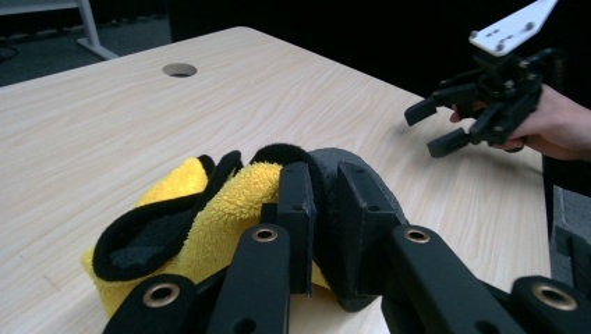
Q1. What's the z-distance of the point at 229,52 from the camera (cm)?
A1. 54 centimeters.

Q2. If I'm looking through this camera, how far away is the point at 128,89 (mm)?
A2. 398 millimeters.

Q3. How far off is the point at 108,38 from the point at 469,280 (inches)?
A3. 100 inches.

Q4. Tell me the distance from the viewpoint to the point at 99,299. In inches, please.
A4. 8 inches.

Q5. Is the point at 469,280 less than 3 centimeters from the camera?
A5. Nope.

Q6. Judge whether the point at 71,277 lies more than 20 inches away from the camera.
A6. Nope.

